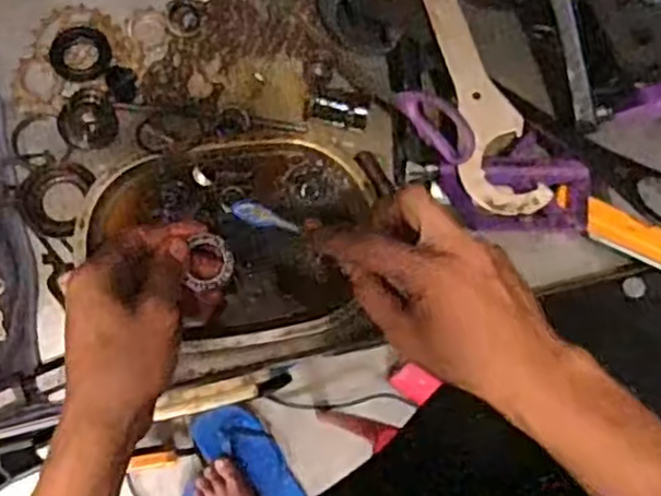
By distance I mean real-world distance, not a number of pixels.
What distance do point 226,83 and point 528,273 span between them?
29.1 centimetres

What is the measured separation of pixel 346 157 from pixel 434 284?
0.175 m

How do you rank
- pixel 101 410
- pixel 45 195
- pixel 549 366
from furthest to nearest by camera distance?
pixel 45 195 → pixel 549 366 → pixel 101 410

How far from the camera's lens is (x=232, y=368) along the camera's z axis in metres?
0.561

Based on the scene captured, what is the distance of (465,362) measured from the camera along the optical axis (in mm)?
457

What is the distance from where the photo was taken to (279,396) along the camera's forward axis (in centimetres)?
135.9

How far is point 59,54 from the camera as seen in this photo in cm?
57.4

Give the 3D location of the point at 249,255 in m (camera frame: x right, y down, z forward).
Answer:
(-0.062, 0.005, 0.578)

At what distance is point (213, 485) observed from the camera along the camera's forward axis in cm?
131.3

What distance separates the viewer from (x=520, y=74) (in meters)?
0.658

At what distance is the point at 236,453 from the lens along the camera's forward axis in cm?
132.2

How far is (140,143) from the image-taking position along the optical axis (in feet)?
1.893

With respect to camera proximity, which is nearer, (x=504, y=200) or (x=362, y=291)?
(x=362, y=291)

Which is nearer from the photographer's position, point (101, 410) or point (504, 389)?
point (101, 410)

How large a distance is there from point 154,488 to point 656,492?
3.395 feet

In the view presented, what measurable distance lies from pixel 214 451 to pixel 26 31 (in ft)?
2.970

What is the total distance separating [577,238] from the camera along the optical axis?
2.060 ft

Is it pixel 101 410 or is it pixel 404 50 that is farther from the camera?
pixel 404 50

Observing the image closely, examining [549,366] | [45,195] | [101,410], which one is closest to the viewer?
[101,410]

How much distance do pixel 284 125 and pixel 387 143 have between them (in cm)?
8.2

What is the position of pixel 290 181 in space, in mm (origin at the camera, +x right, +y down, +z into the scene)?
(-32, -51, 583)

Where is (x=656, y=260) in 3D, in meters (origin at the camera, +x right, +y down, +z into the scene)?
(0.232, 0.007, 0.590)

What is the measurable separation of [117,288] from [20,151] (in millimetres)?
203
